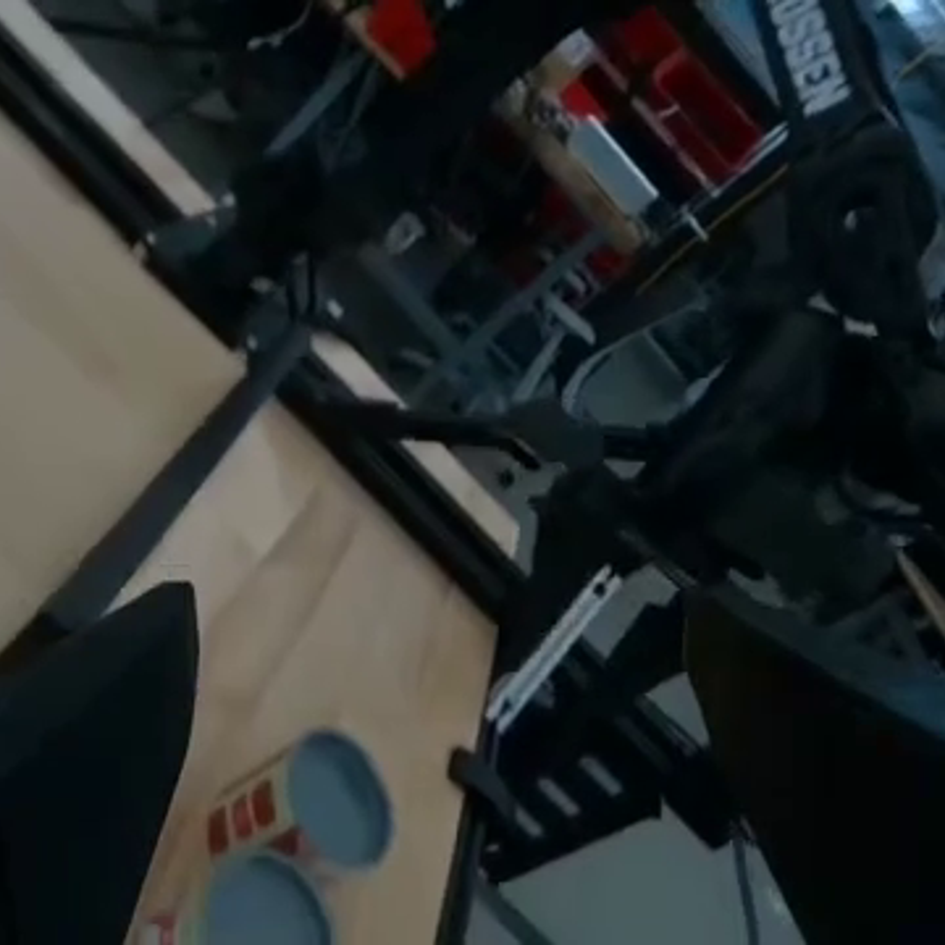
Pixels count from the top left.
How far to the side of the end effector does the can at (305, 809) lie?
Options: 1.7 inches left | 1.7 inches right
1.7 inches left
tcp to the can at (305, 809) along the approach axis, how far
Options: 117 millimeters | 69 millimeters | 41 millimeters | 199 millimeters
199 millimeters
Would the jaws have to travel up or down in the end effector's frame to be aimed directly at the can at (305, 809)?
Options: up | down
down
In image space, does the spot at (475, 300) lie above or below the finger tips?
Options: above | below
above
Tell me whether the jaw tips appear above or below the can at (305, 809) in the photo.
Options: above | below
above
